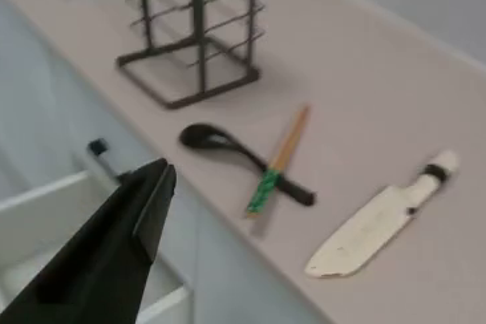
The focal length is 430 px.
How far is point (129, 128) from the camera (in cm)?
48.9
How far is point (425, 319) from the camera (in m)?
0.379
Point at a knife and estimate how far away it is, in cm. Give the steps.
Pixel: (371, 227)
Opposite edges: (369, 201), (397, 231)
Apparent size = sqrt((397 - 369)^2 + (231 - 201)^2) = 41 px
True size: about 4.3 cm
Depth = focal length * true size / apparent size = 430 * 4.3 / 41 = 45.1 cm
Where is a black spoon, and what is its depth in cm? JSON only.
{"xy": [202, 136], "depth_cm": 45.5}
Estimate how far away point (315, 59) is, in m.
0.658
